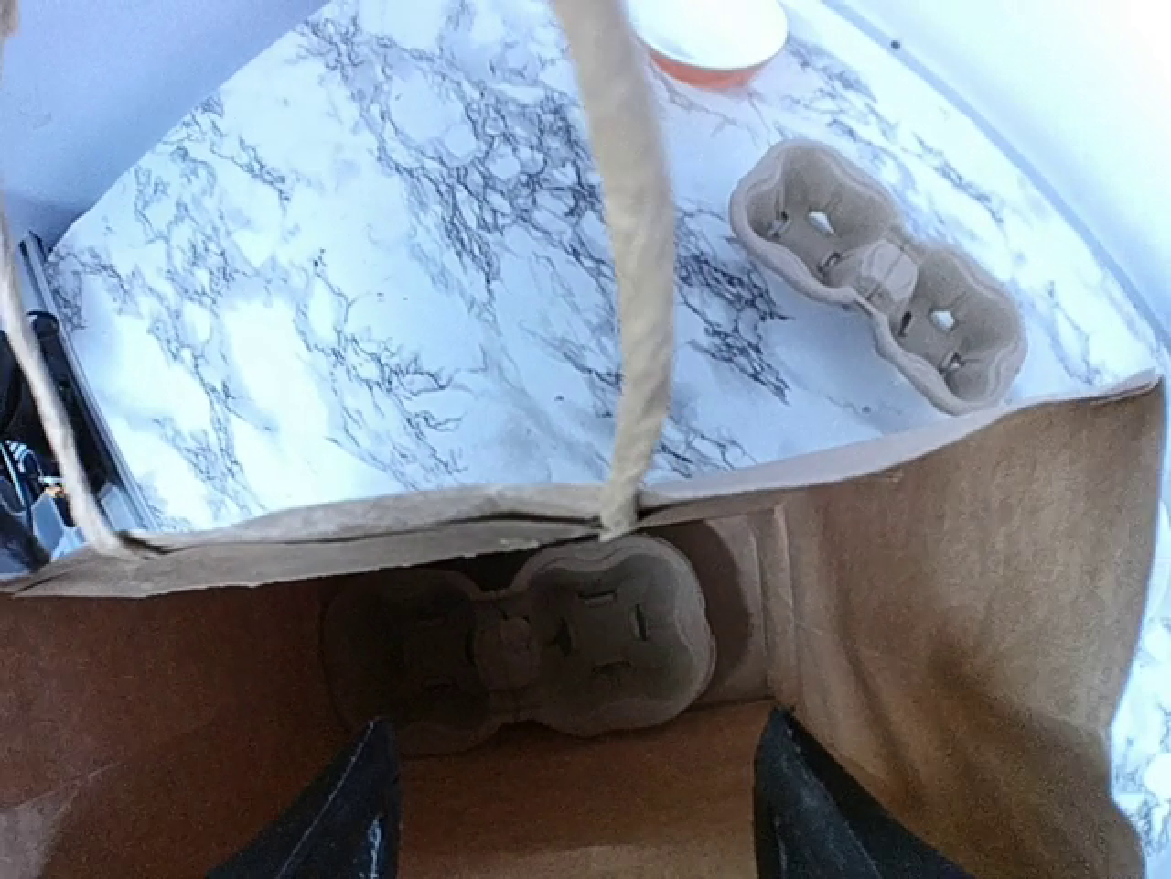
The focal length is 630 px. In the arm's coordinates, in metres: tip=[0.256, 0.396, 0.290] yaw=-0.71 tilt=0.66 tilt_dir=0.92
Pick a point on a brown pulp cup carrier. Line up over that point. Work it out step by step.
Brown pulp cup carrier: at (811, 218)
Where the gripper would land: (595, 619)
Gap right in the picture ≈ 0.157 m
Gap up in the picture ≈ 0.256 m
Picture right, in the arm's axes = (cos(yaw), sin(yaw)) = (cos(-0.71), sin(-0.71)) = (0.758, -0.652)
Picture up, in the arm's axes = (-sin(yaw), cos(yaw)) = (0.652, 0.758)
Move = gap right × picture right + gap up × picture up = 0.157 × (0.758, -0.652) + 0.256 × (0.652, 0.758) = (0.286, 0.092) m
New position = tip + move = (0.256, 0.396) + (0.286, 0.092) = (0.542, 0.488) m
Length of the move = √(0.286² + 0.092²) = 0.300 m
Lined up before moving (within 0.02 m)? 0.300 ≥ 0.02, so no
